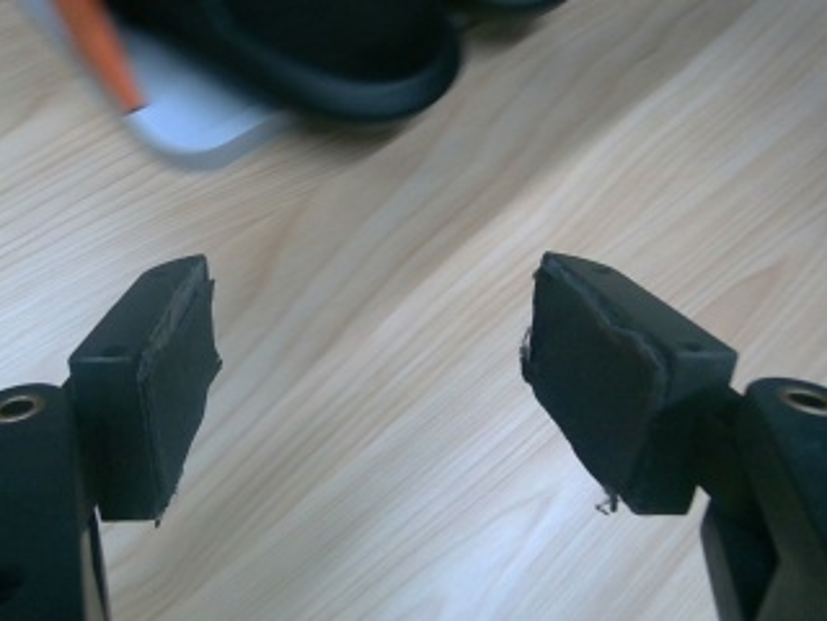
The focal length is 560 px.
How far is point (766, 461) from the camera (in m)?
0.062
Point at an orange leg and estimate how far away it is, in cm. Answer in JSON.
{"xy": [99, 53], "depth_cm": 19.2}
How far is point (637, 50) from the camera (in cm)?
27.2
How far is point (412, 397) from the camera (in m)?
0.188
